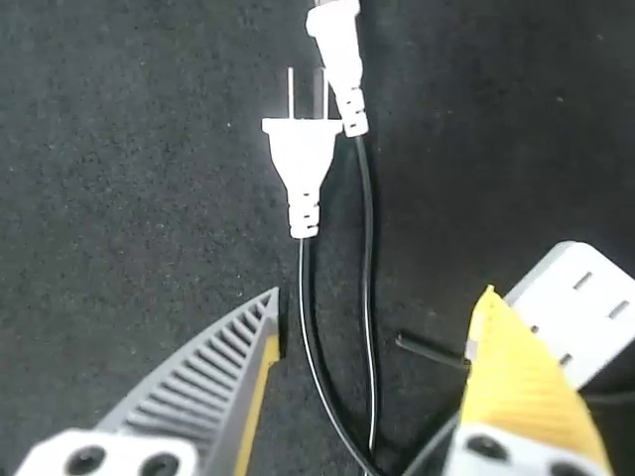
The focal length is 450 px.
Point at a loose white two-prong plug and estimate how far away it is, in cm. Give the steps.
Pixel: (299, 158)
Endpoints: (270, 147), (331, 162)
Apparent size = sqrt((331 - 270)**2 + (162 - 147)**2) = 63 px
True size ~ 1.9 cm
Depth = focal length * true size / apparent size = 450 * 1.9 / 63 = 13.6 cm
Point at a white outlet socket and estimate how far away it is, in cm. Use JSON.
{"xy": [580, 297], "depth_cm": 13.2}
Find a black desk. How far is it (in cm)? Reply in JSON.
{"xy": [119, 150], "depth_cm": 15.0}
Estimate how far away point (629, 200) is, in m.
0.143
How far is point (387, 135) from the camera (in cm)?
14.4
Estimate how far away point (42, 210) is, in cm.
15.4
